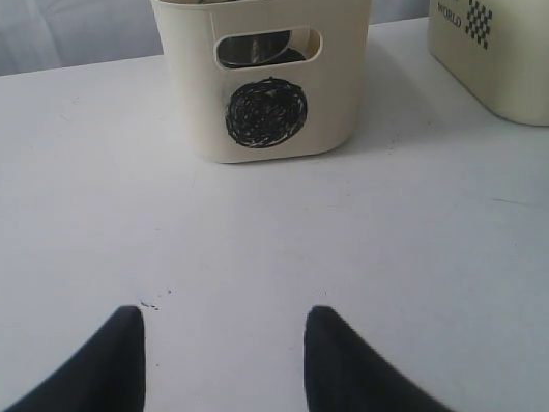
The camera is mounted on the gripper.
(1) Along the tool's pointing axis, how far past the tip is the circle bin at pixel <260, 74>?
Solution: about 0.295 m
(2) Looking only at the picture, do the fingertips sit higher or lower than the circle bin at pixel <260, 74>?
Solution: lower
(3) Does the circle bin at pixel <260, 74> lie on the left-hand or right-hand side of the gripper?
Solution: right
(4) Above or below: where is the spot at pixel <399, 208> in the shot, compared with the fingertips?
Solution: above
